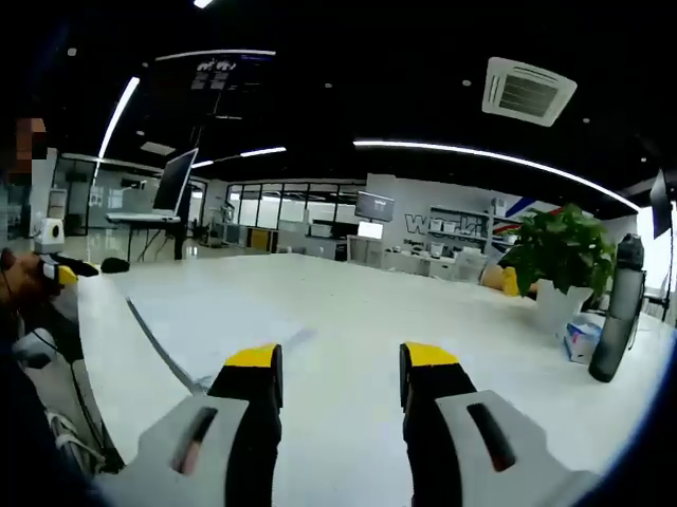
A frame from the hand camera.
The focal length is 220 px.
camera to the surface at (300, 239) distance pls -> About 326.4 cm from the camera.
camera to the surface at (296, 265) distance pls -> About 95.9 cm from the camera.
camera to the surface at (397, 389) distance pls -> About 20.9 cm from the camera.
camera to the surface at (252, 211) distance pls -> About 568.4 cm from the camera.
camera to the surface at (176, 298) distance pls -> About 31.4 cm from the camera.
camera to the surface at (330, 232) distance pls -> About 516.2 cm from the camera.
How far would I have to move to get from the surface at (397, 389) to the surface at (300, 239) in a straight line? -> They're about 313.7 cm apart.
